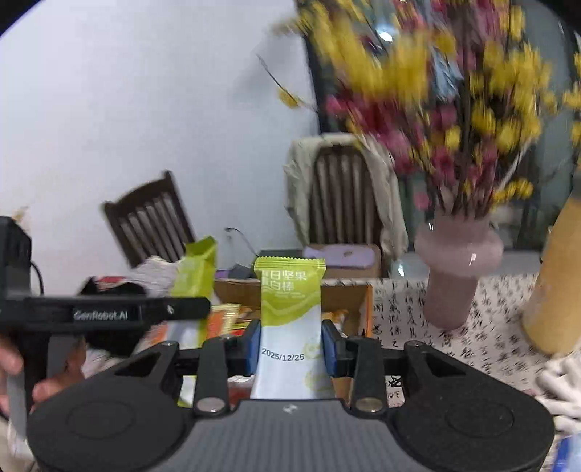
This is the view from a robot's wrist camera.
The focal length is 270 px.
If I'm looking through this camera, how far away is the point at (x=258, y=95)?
Roughly 1494 mm.
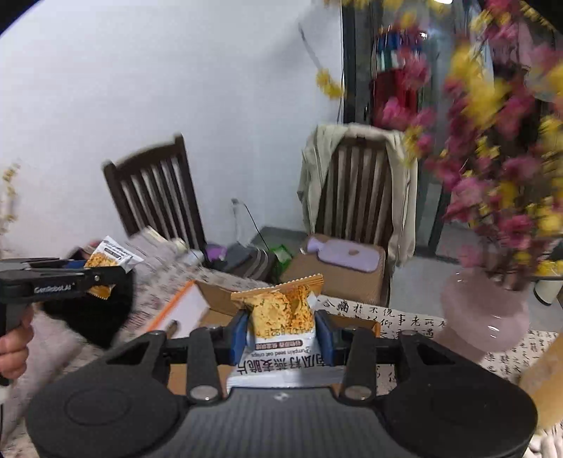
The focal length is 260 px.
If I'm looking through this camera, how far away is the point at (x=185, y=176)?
Roughly 1056 mm.
